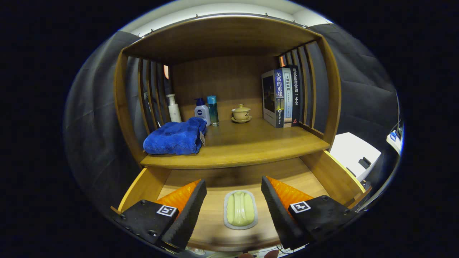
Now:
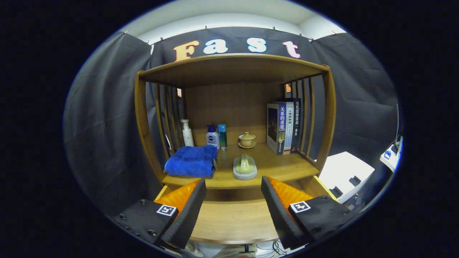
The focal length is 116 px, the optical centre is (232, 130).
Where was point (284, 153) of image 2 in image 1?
[285, 126]
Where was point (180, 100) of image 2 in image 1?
[167, 79]
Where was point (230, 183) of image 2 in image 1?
[220, 159]
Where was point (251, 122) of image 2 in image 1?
[245, 95]
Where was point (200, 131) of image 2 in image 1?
[189, 107]
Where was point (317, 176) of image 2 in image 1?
[327, 151]
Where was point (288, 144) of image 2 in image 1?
[288, 115]
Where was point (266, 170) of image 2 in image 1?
[265, 143]
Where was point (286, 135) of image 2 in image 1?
[285, 104]
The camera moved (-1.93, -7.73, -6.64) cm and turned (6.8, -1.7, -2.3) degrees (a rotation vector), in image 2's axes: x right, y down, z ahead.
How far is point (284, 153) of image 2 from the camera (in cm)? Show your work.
In image 1: (285, 126)
Lens distortion: too large to triangulate
Depth ~ 46.0 cm
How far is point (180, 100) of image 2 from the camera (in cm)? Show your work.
In image 1: (167, 79)
Lens distortion: too large to triangulate
Depth ~ 56.1 cm
